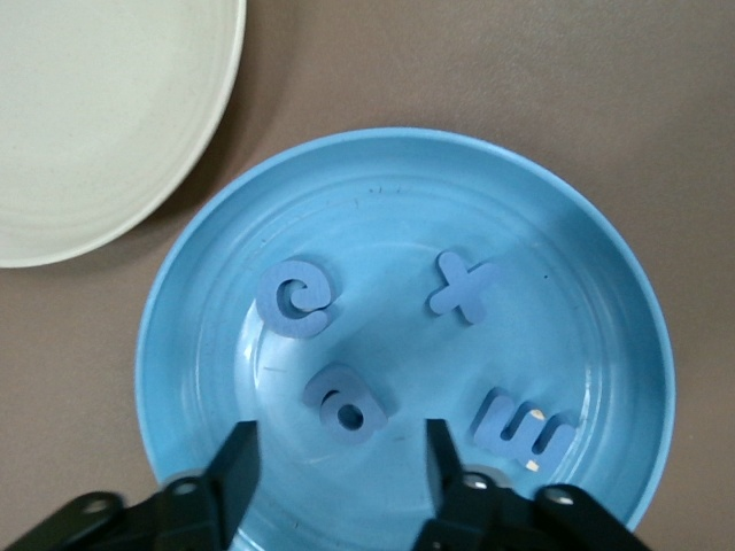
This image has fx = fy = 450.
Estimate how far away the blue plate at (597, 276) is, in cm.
16.5
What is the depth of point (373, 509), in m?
0.197
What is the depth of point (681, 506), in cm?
19.0
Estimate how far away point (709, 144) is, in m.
0.169
